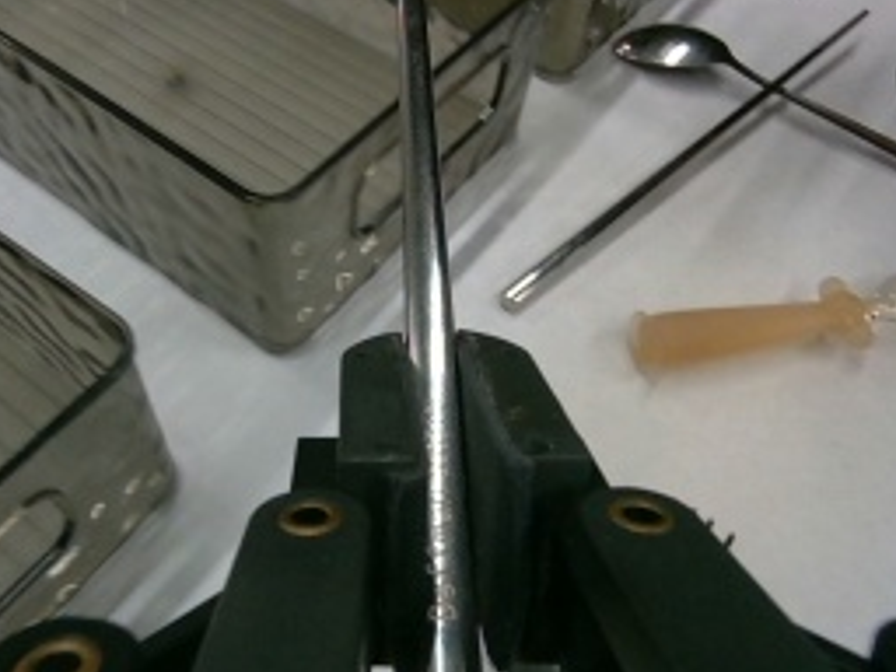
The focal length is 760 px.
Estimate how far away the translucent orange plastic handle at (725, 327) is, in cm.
26.5
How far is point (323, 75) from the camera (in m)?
0.331
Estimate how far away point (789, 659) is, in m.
0.052
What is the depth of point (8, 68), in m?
0.234
